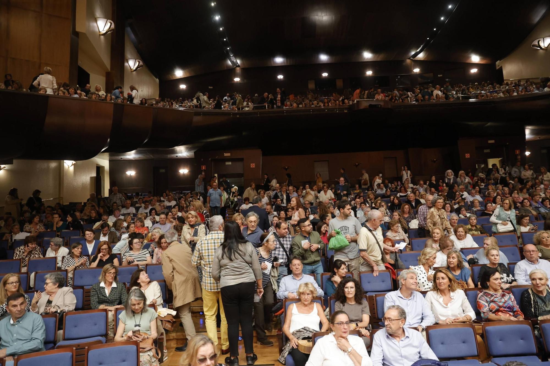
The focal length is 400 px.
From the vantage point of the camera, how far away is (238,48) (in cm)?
1658

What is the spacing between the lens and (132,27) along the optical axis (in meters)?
14.6

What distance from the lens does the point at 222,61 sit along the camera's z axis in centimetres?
1750

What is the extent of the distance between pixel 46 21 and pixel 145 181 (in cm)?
901

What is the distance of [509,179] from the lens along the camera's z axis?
1264 cm

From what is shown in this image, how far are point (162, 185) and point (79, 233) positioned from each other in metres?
10.8

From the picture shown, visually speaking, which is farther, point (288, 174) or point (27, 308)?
point (288, 174)

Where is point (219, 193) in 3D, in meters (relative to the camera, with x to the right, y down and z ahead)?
(-1.37, 0.26, 9.76)

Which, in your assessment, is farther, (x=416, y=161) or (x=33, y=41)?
(x=416, y=161)

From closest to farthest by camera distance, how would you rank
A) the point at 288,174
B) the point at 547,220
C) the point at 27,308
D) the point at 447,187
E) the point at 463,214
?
the point at 27,308 < the point at 547,220 < the point at 463,214 < the point at 447,187 < the point at 288,174

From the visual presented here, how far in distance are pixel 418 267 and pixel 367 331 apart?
130 cm

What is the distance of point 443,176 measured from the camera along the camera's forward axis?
645 inches

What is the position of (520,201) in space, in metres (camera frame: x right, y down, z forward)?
(5.09, 0.38, 8.21)

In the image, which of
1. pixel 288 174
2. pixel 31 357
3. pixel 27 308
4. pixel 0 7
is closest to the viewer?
pixel 31 357

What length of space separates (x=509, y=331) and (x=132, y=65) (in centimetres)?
1466

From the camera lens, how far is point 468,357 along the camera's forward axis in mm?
3271

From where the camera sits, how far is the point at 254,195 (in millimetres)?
10969

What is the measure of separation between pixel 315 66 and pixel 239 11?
543cm

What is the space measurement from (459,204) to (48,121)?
9.16 m

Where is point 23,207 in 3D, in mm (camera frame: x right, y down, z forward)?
(-6583, 647, 10352)

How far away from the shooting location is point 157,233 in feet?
19.9

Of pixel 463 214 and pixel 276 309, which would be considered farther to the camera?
pixel 463 214

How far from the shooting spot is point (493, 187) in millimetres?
10102
